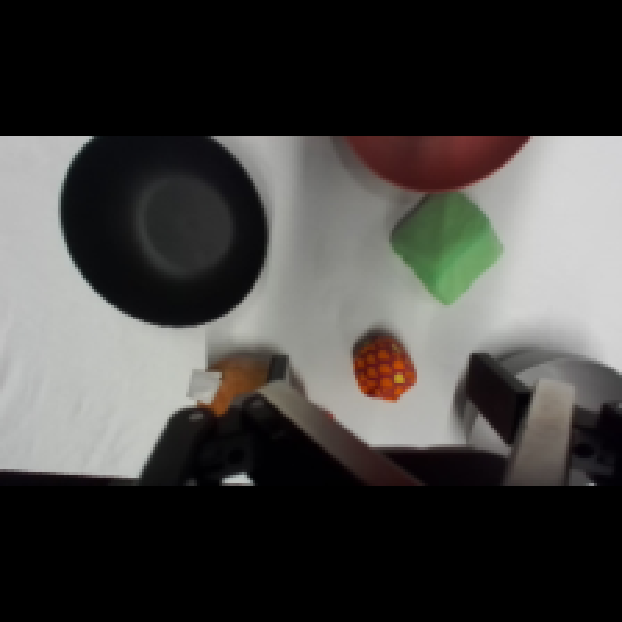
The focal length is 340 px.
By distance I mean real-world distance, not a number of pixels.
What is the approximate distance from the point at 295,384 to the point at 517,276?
0.281 metres

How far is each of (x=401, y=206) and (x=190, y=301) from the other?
0.238 meters

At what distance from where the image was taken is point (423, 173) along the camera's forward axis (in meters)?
0.317

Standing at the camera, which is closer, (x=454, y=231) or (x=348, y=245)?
(x=454, y=231)

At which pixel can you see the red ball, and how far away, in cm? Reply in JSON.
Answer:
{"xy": [384, 367], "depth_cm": 34.7}

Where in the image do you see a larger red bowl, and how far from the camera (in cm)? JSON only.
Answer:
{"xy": [437, 156], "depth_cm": 32.6}

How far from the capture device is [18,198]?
1.116ft

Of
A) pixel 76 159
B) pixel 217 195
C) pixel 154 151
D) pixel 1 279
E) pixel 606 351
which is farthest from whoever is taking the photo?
pixel 606 351

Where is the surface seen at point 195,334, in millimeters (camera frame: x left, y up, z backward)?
(135, -22, -388)

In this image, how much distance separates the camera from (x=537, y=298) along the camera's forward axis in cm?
37.9

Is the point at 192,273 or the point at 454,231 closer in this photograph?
the point at 454,231

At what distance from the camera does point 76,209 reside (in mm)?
293

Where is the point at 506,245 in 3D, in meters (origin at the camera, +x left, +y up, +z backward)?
(-0.209, 0.075, -0.360)

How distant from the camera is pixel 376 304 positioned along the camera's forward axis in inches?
14.90

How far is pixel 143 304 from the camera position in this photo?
0.328 metres

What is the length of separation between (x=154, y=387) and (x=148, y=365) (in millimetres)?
30

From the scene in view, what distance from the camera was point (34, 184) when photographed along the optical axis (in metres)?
0.336

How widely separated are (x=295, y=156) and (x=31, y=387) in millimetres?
413

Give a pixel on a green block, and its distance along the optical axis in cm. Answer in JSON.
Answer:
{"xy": [445, 245], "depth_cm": 31.8}

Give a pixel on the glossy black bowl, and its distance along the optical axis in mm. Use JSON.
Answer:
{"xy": [165, 229], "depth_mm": 349}

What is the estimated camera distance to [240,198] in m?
0.324
